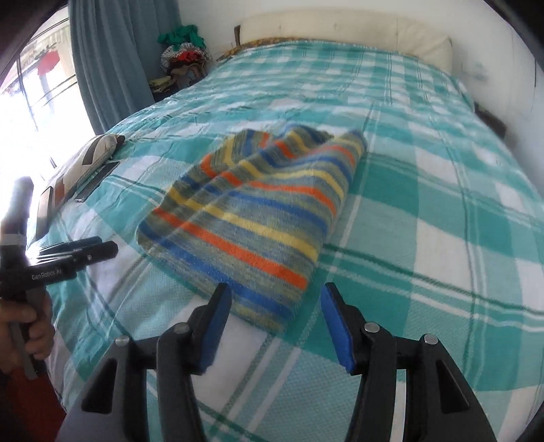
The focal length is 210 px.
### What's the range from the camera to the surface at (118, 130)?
That's 69.3 centimetres.

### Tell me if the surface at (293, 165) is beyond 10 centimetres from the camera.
Yes

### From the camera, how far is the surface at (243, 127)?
Maybe 38.0 centimetres.

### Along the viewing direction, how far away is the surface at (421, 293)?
Maybe 14.2 centimetres.

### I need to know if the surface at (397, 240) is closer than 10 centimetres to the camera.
No

